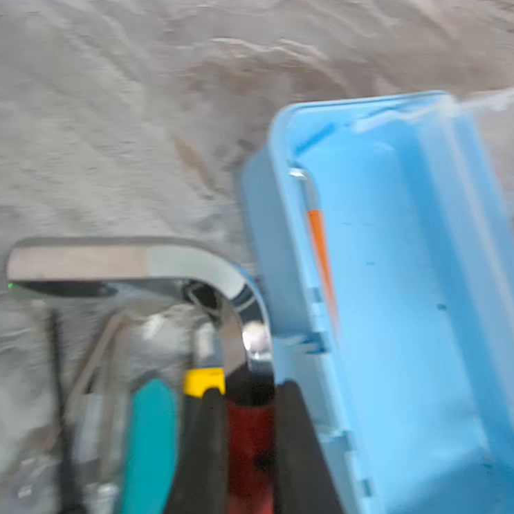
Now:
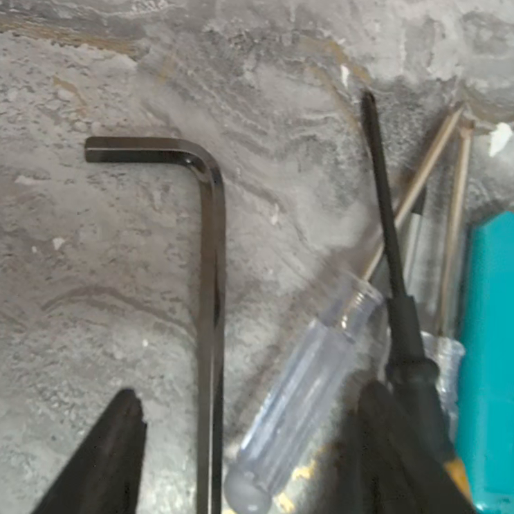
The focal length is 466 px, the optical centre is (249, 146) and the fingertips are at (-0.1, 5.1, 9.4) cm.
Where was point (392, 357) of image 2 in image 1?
[60, 510]
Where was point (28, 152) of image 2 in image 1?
out of view
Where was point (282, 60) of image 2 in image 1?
out of view
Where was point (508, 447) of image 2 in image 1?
out of view
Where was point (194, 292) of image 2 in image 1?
out of view
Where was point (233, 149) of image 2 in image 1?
out of view
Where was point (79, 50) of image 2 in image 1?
out of view
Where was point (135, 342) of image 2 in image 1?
out of view
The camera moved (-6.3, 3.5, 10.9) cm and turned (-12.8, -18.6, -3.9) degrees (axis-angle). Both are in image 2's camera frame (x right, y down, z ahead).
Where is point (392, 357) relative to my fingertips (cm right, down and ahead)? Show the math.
In image 1: (60, 510)
Lens distortion: small
Without the rotation = (60, 510) rotated by (12.8, 18.6, 3.9) degrees = (217, 341)
Parallax in x = 217 - 392 = -175 px
Pixels from centre = 217 - 249 = -32 px
Depth = (focal length * move right - pixels from centre * move ahead) / parallax = (466 * (-6.3) - (-32) * 10.9) / (-175) = (-2935.8 - (-348.8)) / (-175) = -2587 / (-175) = 14.8 cm
Right of the camera: about 4.6 cm
Down from the camera: about 6.2 cm
Offset = (right, down, depth) - fingertips = (4.6, 6.2, 14.8) - (-0.1, 5.1, 9.4) = (4.7, 1.1, 5.4) cm
If I closed now, would that point be between the fingertips? no
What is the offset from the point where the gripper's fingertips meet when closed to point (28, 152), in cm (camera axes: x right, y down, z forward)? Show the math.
In image 1: out of view, so can't triangulate
Depth by eye: about 15.4 cm
Right of the camera = (x - centre x) * depth / focal length = (28 - 249) * 15.4 / 466 = -7.3 cm
Down from the camera = (y - centre y) * depth / focal length = (152 - 146) * 15.4 / 466 = 0.2 cm
Offset = (right, down, depth) - fingertips = (-7.3, 0.2, 15.4) - (-0.1, 5.1, 9.4) = (-7.2, -4.9, 6.0) cm
If I closed now, would that point be between the fingertips? no
